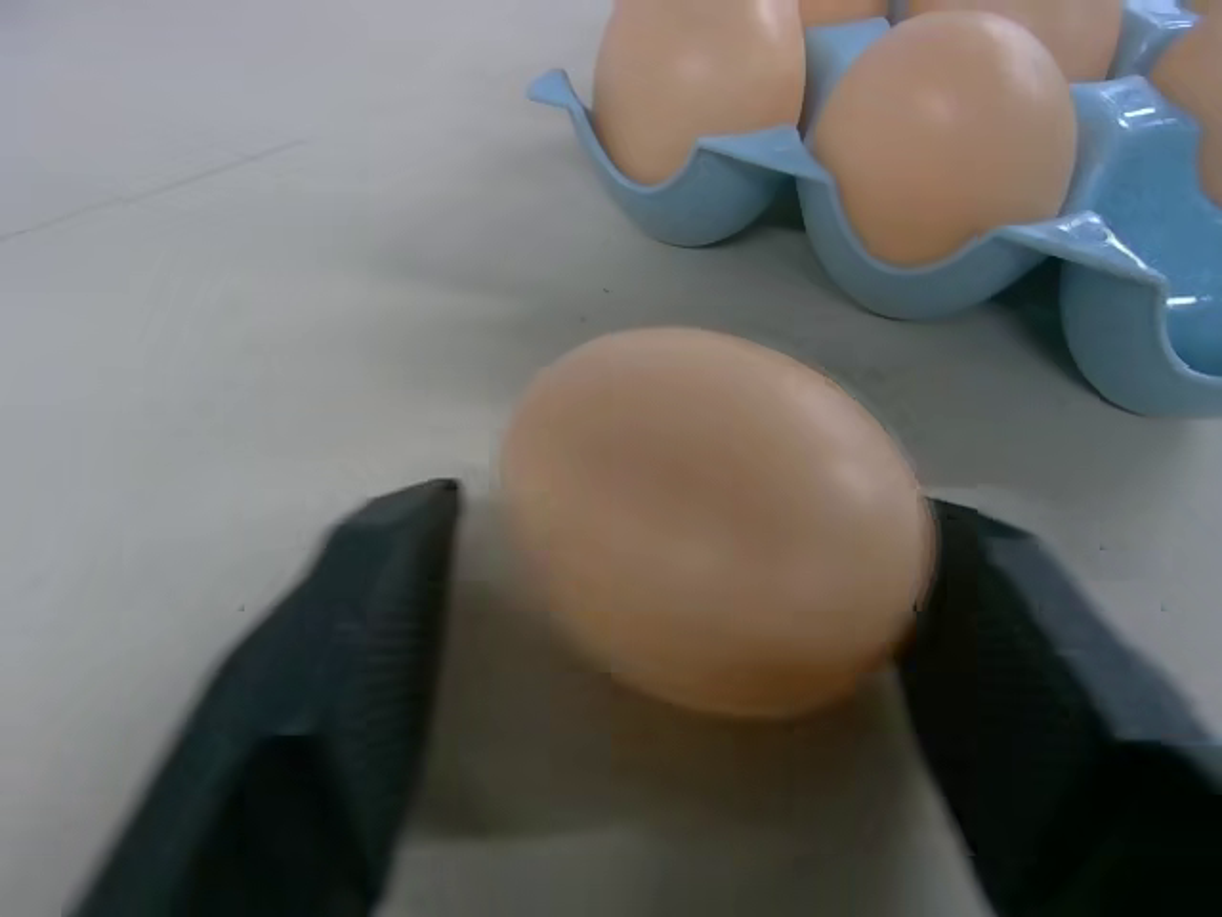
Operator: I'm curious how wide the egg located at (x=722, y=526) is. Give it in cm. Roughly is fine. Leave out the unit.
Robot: 5
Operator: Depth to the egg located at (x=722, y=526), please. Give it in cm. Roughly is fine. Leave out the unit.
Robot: 7
